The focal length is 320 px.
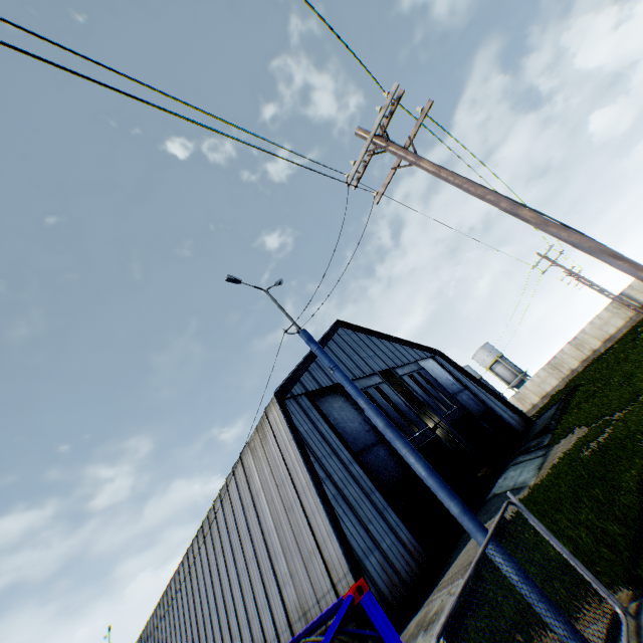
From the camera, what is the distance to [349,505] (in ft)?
48.7

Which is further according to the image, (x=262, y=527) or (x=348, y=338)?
(x=348, y=338)

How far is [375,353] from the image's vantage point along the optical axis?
93.3ft

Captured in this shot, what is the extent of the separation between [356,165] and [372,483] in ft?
49.2

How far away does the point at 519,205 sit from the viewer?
579 cm

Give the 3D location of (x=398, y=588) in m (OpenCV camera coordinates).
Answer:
(3.07, 10.67, 12.86)

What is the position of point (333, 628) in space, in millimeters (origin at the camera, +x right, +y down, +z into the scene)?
(125, 3323, 3480)

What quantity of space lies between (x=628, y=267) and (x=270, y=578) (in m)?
19.5

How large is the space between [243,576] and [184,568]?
459 inches

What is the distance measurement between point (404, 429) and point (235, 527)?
12.3 meters

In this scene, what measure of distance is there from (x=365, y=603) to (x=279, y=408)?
13.9 metres

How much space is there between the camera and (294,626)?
573 inches

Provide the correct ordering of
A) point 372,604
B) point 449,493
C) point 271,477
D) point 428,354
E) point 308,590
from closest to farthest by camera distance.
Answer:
point 372,604 → point 449,493 → point 308,590 → point 271,477 → point 428,354

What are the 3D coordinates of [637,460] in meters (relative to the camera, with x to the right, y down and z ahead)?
(8.91, 3.92, 9.06)

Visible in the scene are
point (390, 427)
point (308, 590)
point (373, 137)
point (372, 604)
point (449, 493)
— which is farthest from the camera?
point (308, 590)

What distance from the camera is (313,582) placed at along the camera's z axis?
45.4ft

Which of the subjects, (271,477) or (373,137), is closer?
(373,137)

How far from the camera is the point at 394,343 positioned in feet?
105

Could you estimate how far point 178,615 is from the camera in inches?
1030

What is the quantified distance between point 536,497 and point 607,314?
41.8 m

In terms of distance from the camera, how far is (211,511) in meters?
23.2

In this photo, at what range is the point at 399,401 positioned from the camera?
23.6 m

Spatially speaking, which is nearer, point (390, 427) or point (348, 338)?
point (390, 427)
